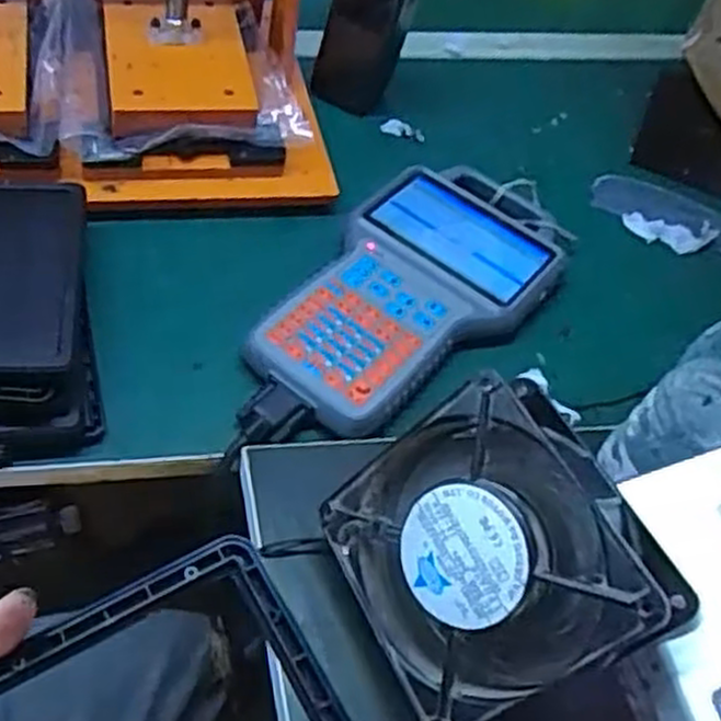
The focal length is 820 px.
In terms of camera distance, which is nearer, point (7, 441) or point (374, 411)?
point (7, 441)

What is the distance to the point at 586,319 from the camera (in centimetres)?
61.2

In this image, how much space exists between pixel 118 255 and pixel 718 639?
1.319 ft

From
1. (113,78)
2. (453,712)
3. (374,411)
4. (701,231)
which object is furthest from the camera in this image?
(701,231)

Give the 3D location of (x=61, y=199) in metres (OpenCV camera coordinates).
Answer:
(-0.198, -0.107, 0.516)

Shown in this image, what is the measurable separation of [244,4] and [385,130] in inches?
6.21

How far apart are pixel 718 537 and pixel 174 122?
0.407m

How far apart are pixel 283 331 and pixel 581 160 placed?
352 mm

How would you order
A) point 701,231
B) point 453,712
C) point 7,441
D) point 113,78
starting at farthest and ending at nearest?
point 701,231 > point 113,78 > point 7,441 > point 453,712

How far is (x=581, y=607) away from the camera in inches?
15.27

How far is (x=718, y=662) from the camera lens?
1.142 ft

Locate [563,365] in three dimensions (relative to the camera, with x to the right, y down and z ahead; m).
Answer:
(0.129, 0.002, 0.577)

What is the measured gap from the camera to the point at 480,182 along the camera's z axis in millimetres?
637

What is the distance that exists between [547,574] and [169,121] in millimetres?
385

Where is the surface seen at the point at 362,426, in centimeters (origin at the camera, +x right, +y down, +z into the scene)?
(-0.2, 3.7, 48.4)

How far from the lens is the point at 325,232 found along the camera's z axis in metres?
0.595

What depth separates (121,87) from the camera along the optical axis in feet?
1.814

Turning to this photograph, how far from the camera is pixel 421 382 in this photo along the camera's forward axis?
51.1 centimetres

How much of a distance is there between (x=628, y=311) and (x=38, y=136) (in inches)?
17.02

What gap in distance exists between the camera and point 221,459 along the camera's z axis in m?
0.466

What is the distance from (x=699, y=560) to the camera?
1.194ft

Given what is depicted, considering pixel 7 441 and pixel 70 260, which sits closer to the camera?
pixel 7 441

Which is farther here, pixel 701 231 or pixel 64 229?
pixel 701 231
